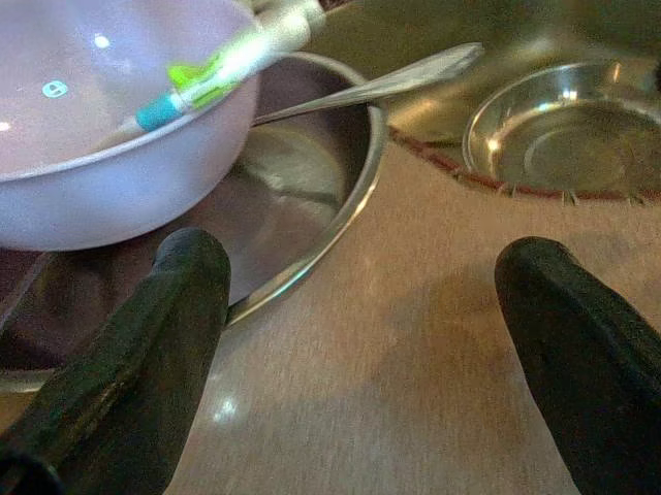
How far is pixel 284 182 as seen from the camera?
17.3cm

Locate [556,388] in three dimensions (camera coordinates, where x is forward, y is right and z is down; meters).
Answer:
(0.073, 0.040, 0.025)

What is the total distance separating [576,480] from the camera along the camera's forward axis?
69mm

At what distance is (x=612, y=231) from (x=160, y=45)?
19.1 cm

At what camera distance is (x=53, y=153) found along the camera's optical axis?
6.38 inches

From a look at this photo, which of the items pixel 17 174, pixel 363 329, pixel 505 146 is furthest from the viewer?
pixel 505 146

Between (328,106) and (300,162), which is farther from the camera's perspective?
(300,162)

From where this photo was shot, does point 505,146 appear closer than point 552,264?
No

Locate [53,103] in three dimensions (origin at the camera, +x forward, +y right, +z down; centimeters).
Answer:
(17.0, -11.5, -6.0)

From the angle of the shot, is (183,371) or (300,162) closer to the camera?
(183,371)

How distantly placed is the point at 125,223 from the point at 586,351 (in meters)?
0.122

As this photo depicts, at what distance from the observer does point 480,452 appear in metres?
0.097

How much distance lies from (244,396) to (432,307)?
60 mm

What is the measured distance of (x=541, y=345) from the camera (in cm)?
7.8

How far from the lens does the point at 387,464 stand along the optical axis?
0.099 m

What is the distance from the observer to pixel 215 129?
0.123 metres

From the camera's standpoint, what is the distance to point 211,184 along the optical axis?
5.56 inches

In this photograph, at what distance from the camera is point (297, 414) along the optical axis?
11.1cm

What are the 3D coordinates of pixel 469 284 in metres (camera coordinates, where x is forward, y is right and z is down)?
(0.128, 0.042, 0.011)

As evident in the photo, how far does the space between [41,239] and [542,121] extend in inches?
13.42

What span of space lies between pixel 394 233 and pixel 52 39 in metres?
0.162

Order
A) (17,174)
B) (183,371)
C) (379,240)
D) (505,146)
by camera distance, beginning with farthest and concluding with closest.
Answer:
(505,146), (379,240), (17,174), (183,371)
